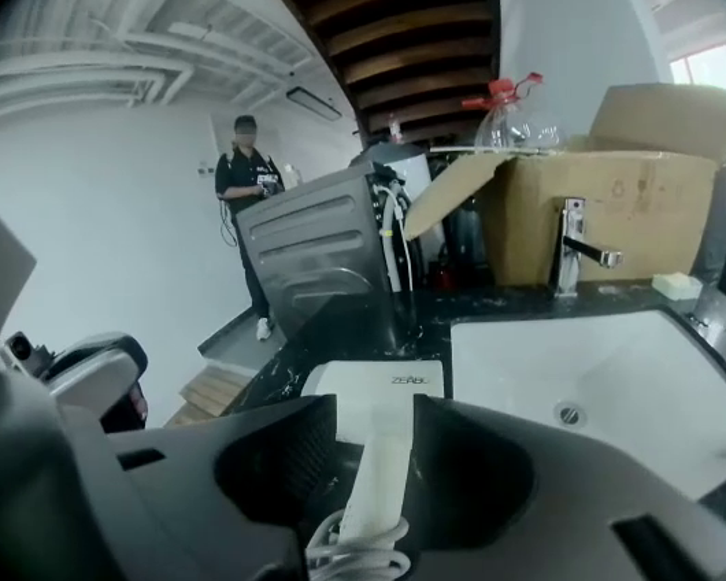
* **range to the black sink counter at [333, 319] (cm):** 41.3
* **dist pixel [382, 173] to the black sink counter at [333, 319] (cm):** 41.6
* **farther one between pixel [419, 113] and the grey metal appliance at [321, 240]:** pixel [419, 113]
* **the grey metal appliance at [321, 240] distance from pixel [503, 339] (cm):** 51.6
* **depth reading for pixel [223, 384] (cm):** 129.4
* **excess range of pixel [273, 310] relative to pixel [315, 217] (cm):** 23.9
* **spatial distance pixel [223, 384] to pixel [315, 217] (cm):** 145.2
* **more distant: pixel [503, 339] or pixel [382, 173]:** pixel [382, 173]
